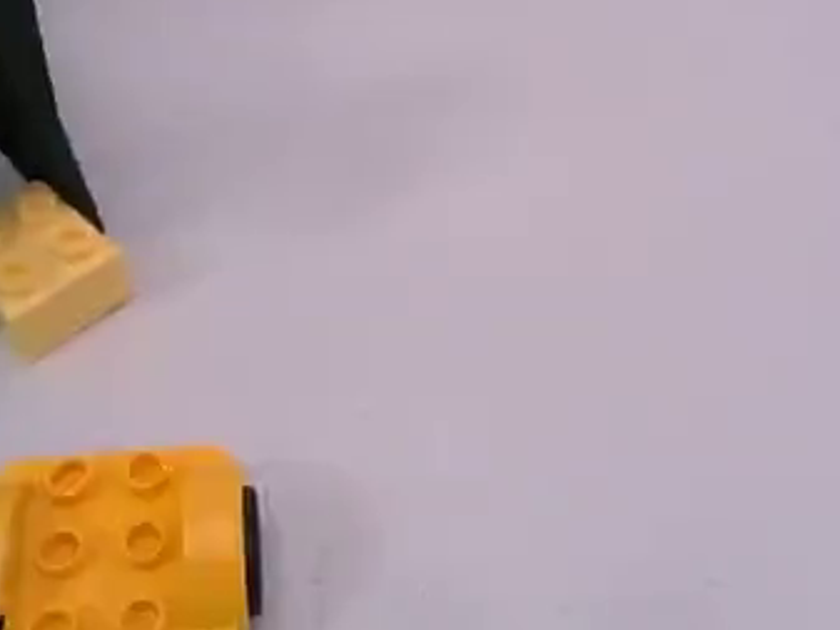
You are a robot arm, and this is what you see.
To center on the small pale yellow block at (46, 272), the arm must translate left.
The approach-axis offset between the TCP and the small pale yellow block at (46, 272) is 14.3 cm.
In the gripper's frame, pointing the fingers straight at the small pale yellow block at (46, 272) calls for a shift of 10.3 cm left and 4.9 cm down.
